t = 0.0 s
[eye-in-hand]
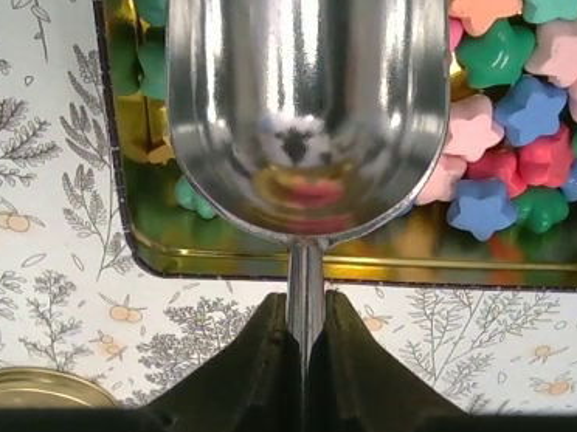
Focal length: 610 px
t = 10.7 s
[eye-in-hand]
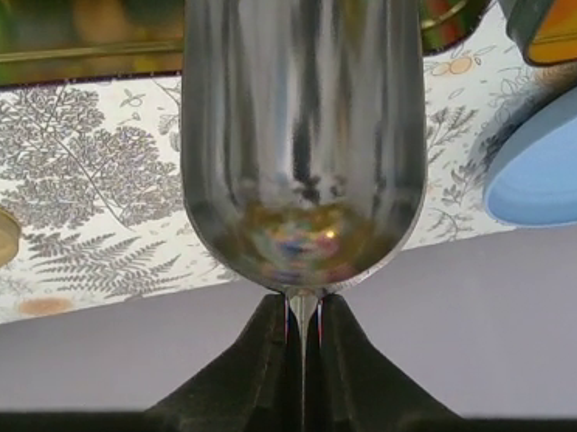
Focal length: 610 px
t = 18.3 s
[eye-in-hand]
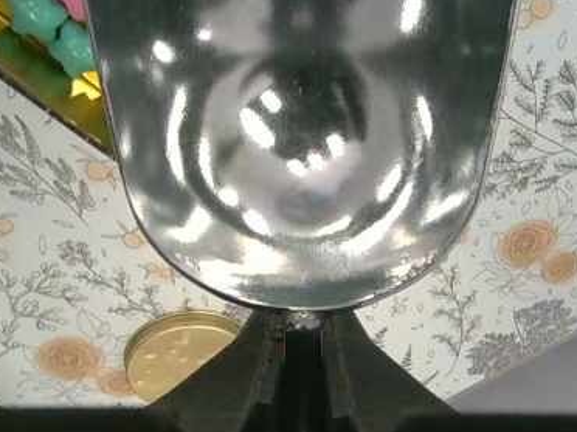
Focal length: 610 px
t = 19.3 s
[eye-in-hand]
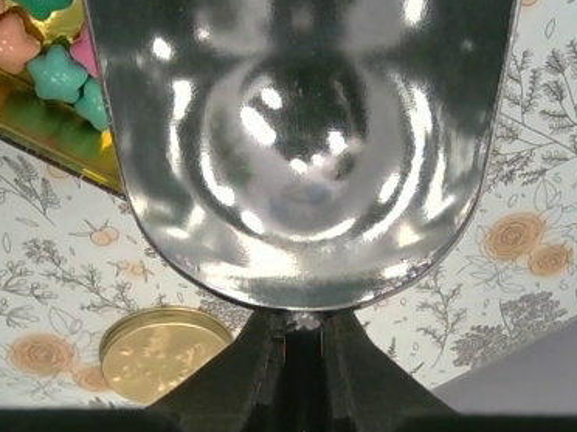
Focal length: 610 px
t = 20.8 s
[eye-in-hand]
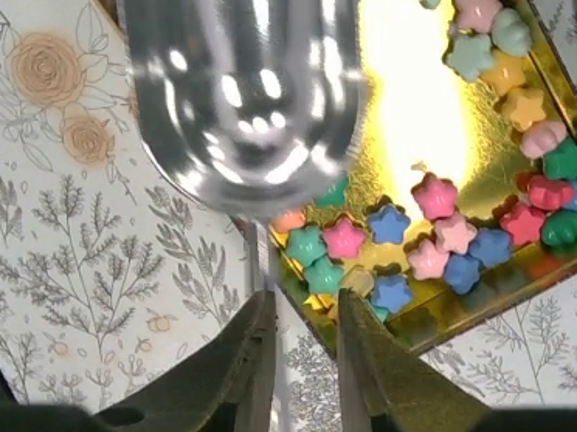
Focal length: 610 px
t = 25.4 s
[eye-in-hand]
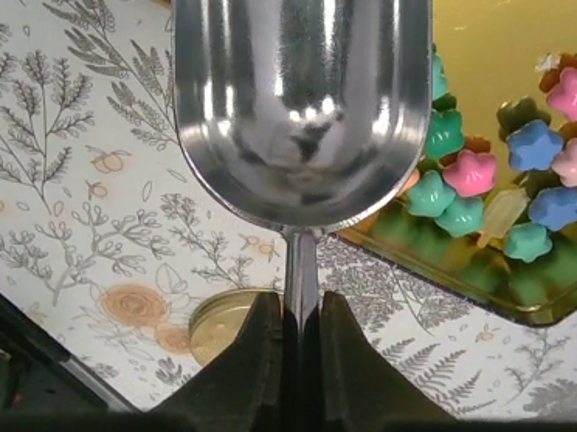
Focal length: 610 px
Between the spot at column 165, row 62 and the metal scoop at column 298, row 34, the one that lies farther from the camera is the spot at column 165, row 62.
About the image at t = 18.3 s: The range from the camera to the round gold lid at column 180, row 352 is 39 cm.
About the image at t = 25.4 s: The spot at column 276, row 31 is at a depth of 12 cm.
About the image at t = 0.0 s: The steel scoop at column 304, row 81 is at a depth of 13 cm.
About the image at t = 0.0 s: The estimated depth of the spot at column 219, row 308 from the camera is 29 cm.
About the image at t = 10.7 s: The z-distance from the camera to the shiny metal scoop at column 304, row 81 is 13 cm.
